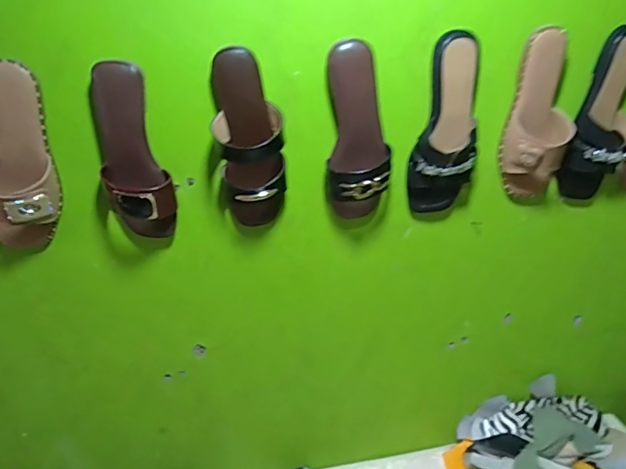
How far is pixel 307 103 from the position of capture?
0.611 meters

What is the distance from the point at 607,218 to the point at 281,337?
1.964 feet

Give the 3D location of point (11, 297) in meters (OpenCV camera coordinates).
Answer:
(-0.460, 0.096, 0.692)

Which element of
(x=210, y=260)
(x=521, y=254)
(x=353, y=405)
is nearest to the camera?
(x=210, y=260)

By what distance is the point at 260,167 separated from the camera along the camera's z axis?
594 mm

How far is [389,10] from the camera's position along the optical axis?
0.578m

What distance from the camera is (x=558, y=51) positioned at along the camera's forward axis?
0.609 meters

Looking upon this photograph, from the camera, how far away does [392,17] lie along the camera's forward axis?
1.908ft

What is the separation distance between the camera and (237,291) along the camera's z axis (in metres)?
0.742

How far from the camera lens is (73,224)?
63.8 cm

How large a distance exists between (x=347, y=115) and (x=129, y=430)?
2.210ft

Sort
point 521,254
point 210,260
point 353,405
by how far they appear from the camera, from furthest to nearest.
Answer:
point 353,405
point 521,254
point 210,260

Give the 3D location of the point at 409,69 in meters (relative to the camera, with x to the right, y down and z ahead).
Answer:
(0.127, -0.219, 0.602)

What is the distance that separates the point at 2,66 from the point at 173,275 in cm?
34.3

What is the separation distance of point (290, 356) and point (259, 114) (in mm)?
442

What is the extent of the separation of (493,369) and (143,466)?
0.699m

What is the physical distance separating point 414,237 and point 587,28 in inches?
14.85

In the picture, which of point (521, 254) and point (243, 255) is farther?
point (521, 254)

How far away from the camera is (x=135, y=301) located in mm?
719

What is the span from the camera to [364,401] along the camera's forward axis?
0.869 meters

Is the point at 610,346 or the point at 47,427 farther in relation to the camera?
the point at 610,346

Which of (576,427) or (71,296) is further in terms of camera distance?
(576,427)

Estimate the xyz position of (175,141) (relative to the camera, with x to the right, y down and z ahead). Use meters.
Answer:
(-0.179, -0.121, 0.591)
